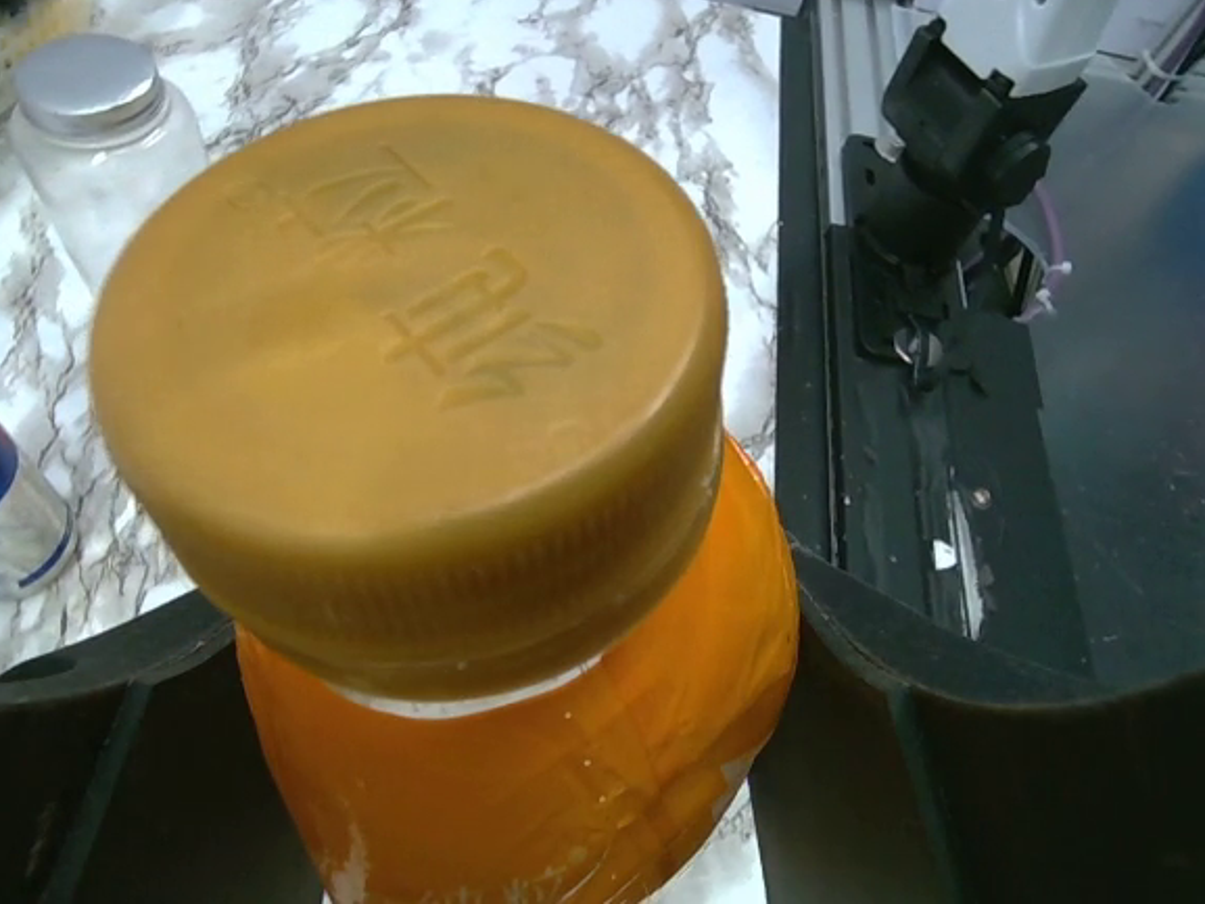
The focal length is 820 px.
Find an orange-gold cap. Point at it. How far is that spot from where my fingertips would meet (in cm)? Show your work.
Where the fingertips would meet: pixel (549, 516), depth ≈ 14.9 cm
Orange-gold cap: pixel (408, 349), depth ≈ 4.3 cm
Forward = object depth − fingertip depth = 4.3 − 14.9 = -10.6 cm
Right of the fingertips ≈ -0.3 cm
Down from the fingertips ≈ -2.2 cm
Total distance = √(forward² + right² + down²) = √((-10.6)² + (-0.3)² + (-2.2)²) = 10.8 cm
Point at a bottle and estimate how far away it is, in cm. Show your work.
Position in the image: (107, 140)
Edge pixels: (33, 186), (190, 108)
Size in pixels = √((190 − 33)² + (186 − 108)²) = 175 px
Actual size ≈ 7.1 cm
Distance = focal length × actual size / size in pixels = 820 × 7.1 / 175 = 33.3 cm
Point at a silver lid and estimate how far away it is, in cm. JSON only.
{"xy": [84, 84], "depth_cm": 32.0}
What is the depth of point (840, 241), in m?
0.530
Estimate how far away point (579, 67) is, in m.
0.589
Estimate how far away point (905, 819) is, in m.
0.062
